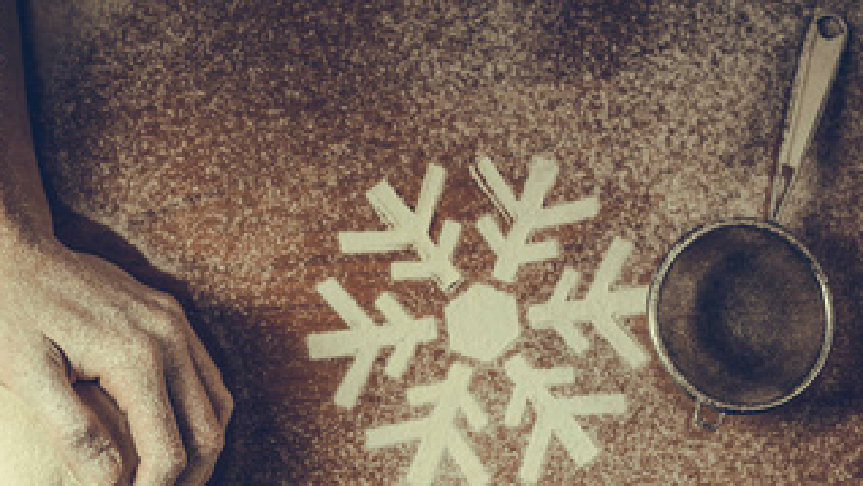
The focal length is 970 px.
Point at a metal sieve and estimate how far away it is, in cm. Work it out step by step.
Pixel: (750, 281)
Endpoints: (706, 427), (831, 14)
Size in pixels = √((831 − 706)² + (427 − 14)²) = 432 px
True size ≈ 20.3 cm
Distance = focal length × true size / size in pixels = 970 × 20.3 / 432 = 45.6 cm
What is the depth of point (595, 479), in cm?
46.0
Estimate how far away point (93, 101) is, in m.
0.462
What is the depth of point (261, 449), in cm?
45.9
